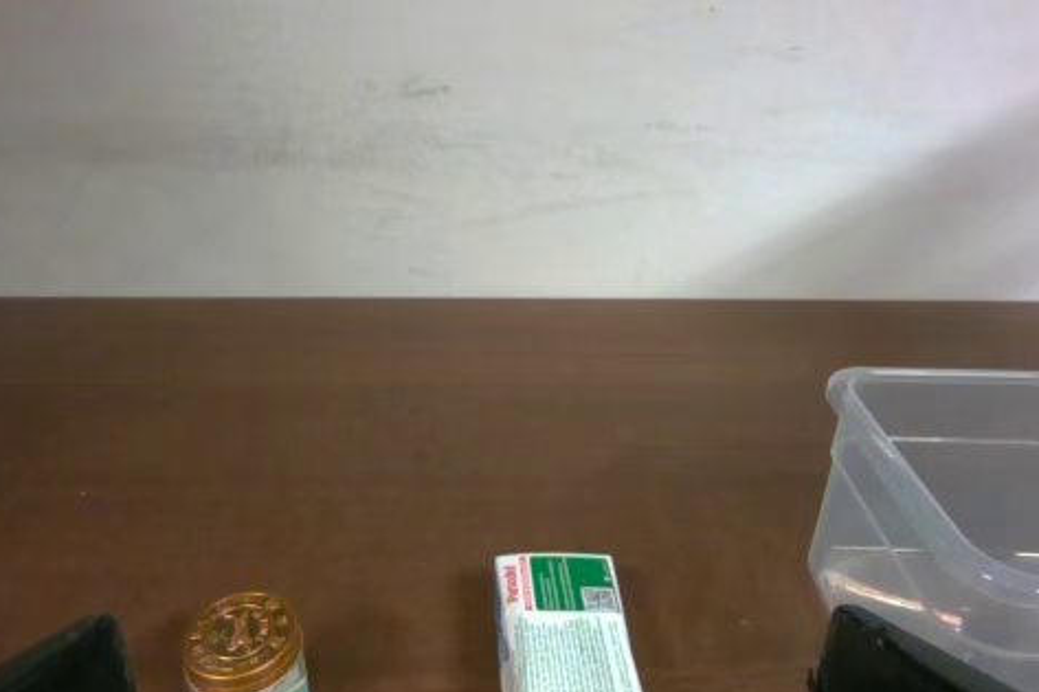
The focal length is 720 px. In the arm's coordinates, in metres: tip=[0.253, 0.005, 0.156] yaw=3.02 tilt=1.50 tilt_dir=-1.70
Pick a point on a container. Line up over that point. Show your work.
Container: at (998, 530)
Where the gripper would land: below the image
Offset right in the image ~ 0.257 m
Offset up in the image ~ 0.201 m
Image right, in the arm's axes = (cos(yaw), sin(yaw)) = (cos(3.02), sin(3.02)) = (-0.993, 0.121)
Image up, in the arm's axes = (-sin(yaw), cos(yaw)) = (-0.121, -0.993)
Move = offset right * image right + offset up * image up = 0.257 * (-0.993, 0.121) + 0.201 * (-0.121, -0.993) = (-0.280, -0.168) m
New position = tip + move = (0.253, 0.005) + (-0.280, -0.168) = (-0.027, -0.163) m
Distance to move = sqrt((-0.280)**2 + (-0.168)**2) = 0.327 m
Already lined up (within 0.02 m)? 0.327 >= 0.02, so no
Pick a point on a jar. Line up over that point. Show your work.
Jar: at (247, 671)
Where the gripper would land: below the image
Offset right in the image ~ -0.075 m
Offset up in the image ~ 0.095 m
Image right, in the arm's axes = (cos(yaw), sin(yaw)) = (cos(3.02), sin(3.02)) = (-0.993, 0.121)
Image up, in the arm's axes = (-sin(yaw), cos(yaw)) = (-0.121, -0.993)
Move = offset right * image right + offset up * image up = -0.075 * (-0.993, 0.121) + 0.095 * (-0.121, -0.993) = (0.063, -0.103) m
New position = tip + move = (0.253, 0.005) + (0.063, -0.103) = (0.316, -0.098) m
Distance to move = sqrt(0.063**2 + (-0.103)**2) = 0.121 m
Already lined up (within 0.02 m)? 0.121 >= 0.02, so no
